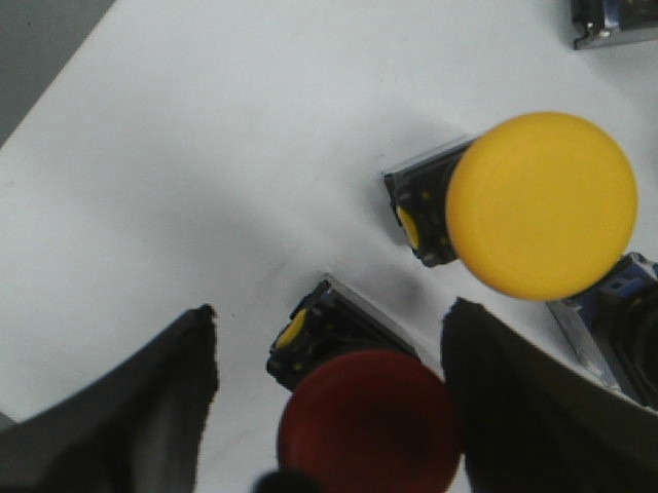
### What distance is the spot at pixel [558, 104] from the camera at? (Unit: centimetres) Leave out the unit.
17.4

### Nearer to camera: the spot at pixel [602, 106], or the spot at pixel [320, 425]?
spot at pixel [320, 425]

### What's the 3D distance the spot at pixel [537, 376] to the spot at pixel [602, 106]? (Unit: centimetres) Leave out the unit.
12.6

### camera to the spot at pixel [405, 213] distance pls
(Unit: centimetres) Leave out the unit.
14.2

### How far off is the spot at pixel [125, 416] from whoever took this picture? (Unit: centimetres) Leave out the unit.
7.6

